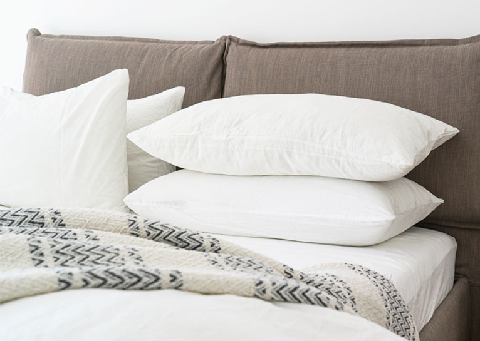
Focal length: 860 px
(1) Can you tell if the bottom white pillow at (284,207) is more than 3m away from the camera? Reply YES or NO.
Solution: NO.
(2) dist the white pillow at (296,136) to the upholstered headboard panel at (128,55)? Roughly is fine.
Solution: 0.8m.
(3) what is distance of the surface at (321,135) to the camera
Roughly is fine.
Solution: 1.8m.
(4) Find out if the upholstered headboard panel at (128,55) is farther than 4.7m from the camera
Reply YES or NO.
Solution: NO.
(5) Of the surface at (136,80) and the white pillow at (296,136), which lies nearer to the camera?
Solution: The white pillow at (296,136).
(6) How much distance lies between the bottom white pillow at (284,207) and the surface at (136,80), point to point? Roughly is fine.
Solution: 0.8m.
